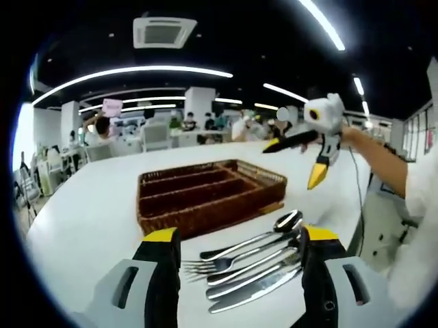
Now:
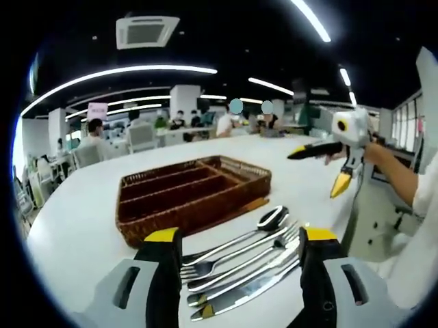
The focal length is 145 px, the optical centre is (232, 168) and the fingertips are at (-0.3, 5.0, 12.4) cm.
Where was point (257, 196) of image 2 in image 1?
[273, 200]
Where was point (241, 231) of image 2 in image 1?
[258, 231]
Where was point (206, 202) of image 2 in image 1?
[225, 203]
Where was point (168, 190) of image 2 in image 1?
[188, 189]
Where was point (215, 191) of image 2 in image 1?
[233, 193]
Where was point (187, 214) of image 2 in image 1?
[207, 213]
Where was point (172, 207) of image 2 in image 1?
[193, 205]
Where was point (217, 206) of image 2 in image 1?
[236, 207]
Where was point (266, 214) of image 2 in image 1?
[281, 217]
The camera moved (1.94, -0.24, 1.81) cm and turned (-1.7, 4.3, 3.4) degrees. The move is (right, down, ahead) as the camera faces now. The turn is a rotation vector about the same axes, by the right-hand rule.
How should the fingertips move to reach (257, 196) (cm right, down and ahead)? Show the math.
In image 1: (273, 200)
Lens distortion: small
Corrected for the turn = (273, 200) rotated by (1.7, -4.3, -3.4) degrees = (263, 193)
Shift in x = 263 − 257 = 6 px, too small to triangulate
Estimated depth ≈ 32.3 cm
Right of the camera ≈ 5.8 cm
Down from the camera ≈ 6.4 cm
Offset = (right, down, depth) − fingertips = (5.8, 6.4, 32.3) − (-0.3, 5.0, 12.4) = (6.1, 1.4, 19.9) cm
Between the fingers? no
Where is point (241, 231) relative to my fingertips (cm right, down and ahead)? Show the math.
In image 1: (258, 231)
Lens distortion: small
Corrected for the turn = (258, 231) rotated by (1.7, -4.3, -3.4) degrees = (250, 224)
Shift in x = 250 − 241 = 9 px, too small to triangulate
Estimated depth ≈ 23.0 cm
Right of the camera ≈ 1.5 cm
Down from the camera ≈ 10.7 cm
Offset = (right, down, depth) − fingertips = (1.5, 10.7, 23.0) − (-0.3, 5.0, 12.4) = (1.8, 5.7, 10.6) cm
Between the fingers? no
